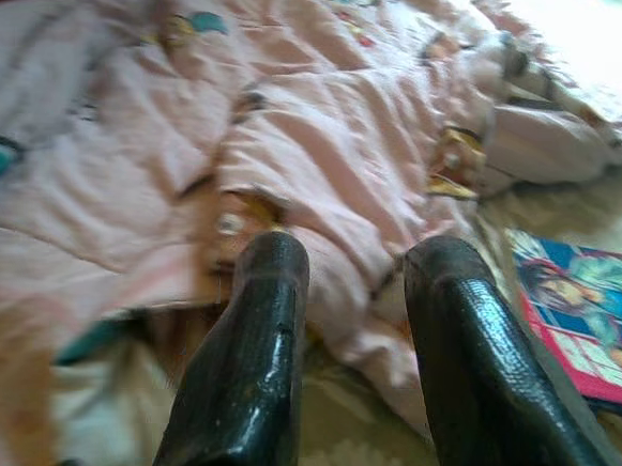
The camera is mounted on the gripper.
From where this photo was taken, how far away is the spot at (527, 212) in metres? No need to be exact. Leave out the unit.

0.42

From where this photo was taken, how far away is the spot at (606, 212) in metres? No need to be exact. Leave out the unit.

0.44

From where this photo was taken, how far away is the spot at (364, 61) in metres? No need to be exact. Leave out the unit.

0.54

